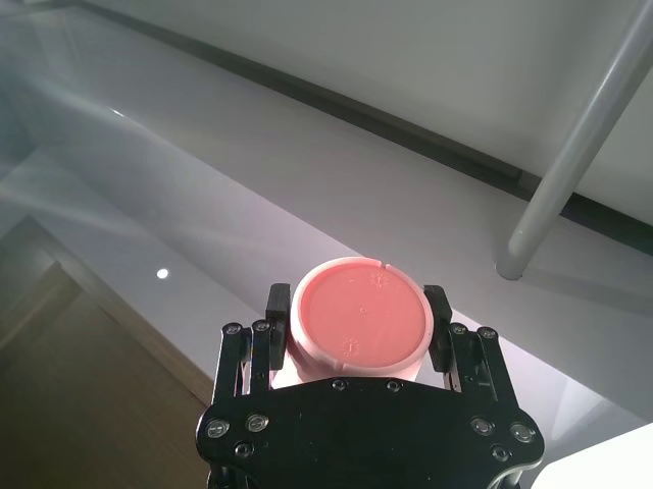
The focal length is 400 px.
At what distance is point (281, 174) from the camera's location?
35.61 inches

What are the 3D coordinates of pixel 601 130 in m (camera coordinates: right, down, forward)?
(0.358, -0.156, 0.523)

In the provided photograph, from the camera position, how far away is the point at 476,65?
30.20 inches

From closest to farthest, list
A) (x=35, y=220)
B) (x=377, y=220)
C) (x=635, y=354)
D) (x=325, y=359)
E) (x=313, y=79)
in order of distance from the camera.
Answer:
(x=325, y=359)
(x=635, y=354)
(x=377, y=220)
(x=313, y=79)
(x=35, y=220)

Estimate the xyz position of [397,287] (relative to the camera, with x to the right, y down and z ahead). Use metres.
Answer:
(0.029, 0.016, 0.168)

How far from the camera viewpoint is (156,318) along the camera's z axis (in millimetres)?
1306

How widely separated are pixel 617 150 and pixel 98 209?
1.713 m

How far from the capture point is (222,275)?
128.6 centimetres

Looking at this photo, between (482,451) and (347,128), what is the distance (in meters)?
1.016

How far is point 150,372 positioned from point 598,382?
1174mm

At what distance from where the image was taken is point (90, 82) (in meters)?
1.177

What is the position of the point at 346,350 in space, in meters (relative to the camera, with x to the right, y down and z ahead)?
(0.006, 0.037, 0.144)

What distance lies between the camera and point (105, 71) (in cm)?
122.4

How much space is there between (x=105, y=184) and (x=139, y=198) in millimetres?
253

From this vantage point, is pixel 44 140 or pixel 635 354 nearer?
pixel 635 354

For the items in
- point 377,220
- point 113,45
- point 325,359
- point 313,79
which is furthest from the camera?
point 113,45

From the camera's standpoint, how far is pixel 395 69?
0.886 m

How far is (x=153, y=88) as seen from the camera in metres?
1.163

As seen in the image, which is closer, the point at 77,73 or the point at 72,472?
the point at 72,472

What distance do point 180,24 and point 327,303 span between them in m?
1.446

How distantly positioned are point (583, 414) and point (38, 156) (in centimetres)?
219.4

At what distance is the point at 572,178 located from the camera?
578 mm

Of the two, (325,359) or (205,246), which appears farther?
(205,246)
